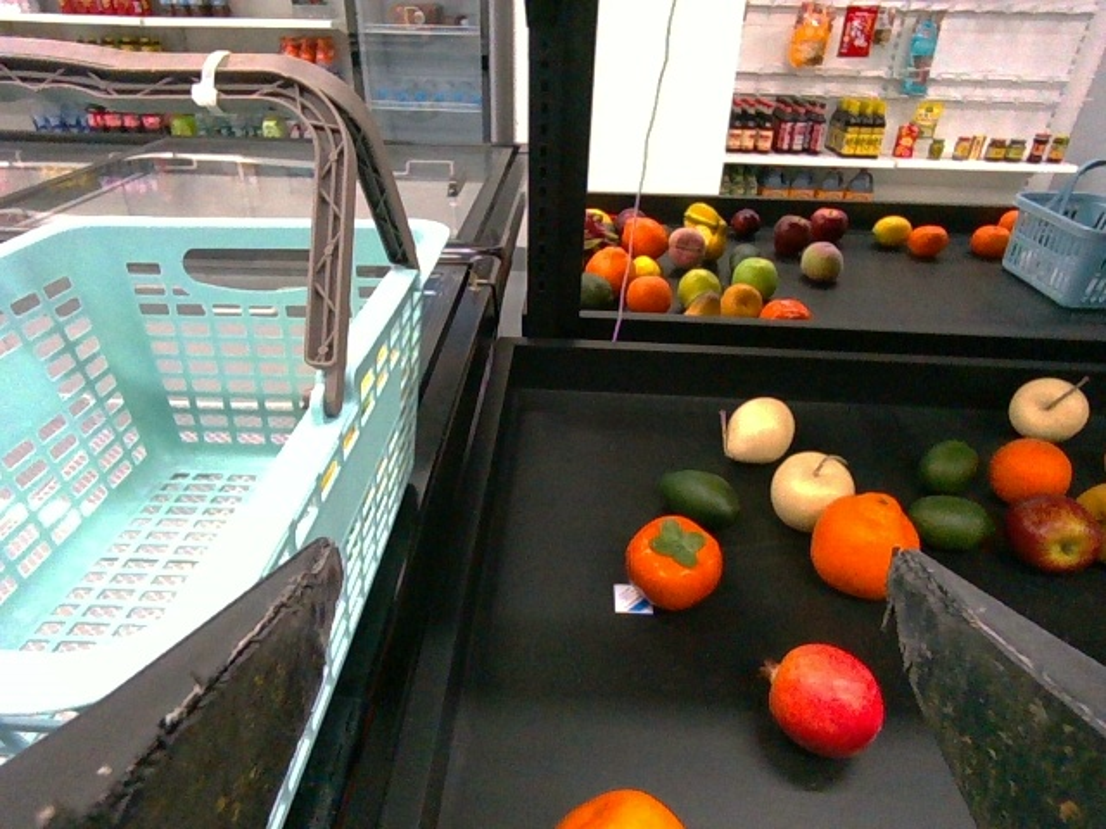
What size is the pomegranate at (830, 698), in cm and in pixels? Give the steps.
Real size ≈ 7.6 cm
Endpoints: (778, 723), (873, 678)
Apparent size = √((873 − 778)² + (723 − 678)²) = 105 px
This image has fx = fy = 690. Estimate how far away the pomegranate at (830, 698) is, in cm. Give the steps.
Depth = focal length × real size / apparent size = 690 × 7.6 / 105 = 49.9 cm
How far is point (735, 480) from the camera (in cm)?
80.0
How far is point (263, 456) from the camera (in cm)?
54.3
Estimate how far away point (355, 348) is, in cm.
27.9
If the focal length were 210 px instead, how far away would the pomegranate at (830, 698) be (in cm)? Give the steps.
Depth = focal length × real size / apparent size = 210 × 7.6 / 105 = 15.2 cm
